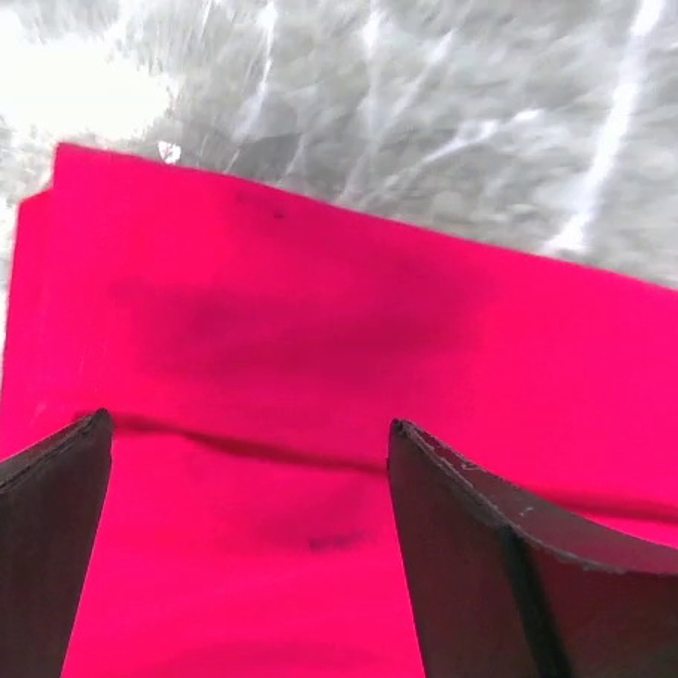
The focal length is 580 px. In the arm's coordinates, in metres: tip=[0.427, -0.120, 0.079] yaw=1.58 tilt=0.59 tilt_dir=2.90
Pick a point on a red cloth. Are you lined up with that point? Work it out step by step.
Red cloth: pixel (252, 326)
Where the gripper would land: (227, 356)
Error right in the image ≈ 0.009 m
Error up in the image ≈ 0.011 m
Image right, in the arm's axes = (cos(yaw), sin(yaw)) = (cos(1.58), sin(1.58)) = (-0.009, 1.000)
Image up, in the arm's axes = (-sin(yaw), cos(yaw)) = (-1.000, -0.009)
Move = error right * image right + error up * image up = 0.009 * (-0.009, 1.000) + 0.011 * (-1.000, -0.009) = (-0.011, 0.009) m
Goal = tip + move = (0.427, -0.120) + (-0.011, 0.009) = (0.416, -0.111) m
Length of the move = sqrt((-0.011)^2 + 0.009^2) = 0.014 m
Lined up (within 0.02 m)? 0.014 < 0.02, so yes
